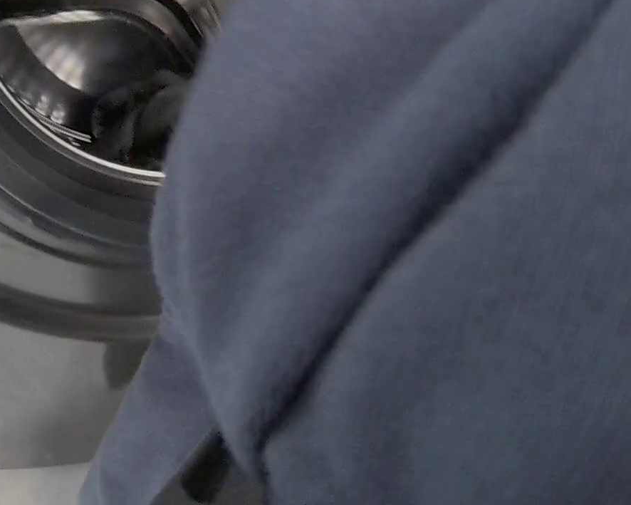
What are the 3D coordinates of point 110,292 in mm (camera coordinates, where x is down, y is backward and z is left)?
(29, -214, 126)

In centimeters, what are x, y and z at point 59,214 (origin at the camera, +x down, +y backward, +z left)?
(-1.5, -16.7, 13.2)

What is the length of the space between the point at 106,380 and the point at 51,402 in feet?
0.170

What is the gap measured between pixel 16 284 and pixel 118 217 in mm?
72

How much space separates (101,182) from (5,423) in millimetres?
229

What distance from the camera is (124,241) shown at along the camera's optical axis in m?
0.197

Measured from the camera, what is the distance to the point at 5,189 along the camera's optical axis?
14.3cm

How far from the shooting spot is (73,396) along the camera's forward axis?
25.6cm

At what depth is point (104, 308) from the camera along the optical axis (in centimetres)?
21.9

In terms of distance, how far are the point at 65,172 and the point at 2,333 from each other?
0.111m

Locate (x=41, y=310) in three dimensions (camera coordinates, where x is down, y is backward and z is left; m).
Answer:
(0.041, -0.193, 0.162)

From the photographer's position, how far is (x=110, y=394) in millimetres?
272

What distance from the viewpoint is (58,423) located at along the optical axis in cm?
27.1

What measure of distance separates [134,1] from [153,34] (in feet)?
0.148

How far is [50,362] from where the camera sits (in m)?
0.221

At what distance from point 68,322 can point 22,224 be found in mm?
75

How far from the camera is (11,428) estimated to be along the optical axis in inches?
9.78

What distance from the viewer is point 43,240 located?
0.558ft
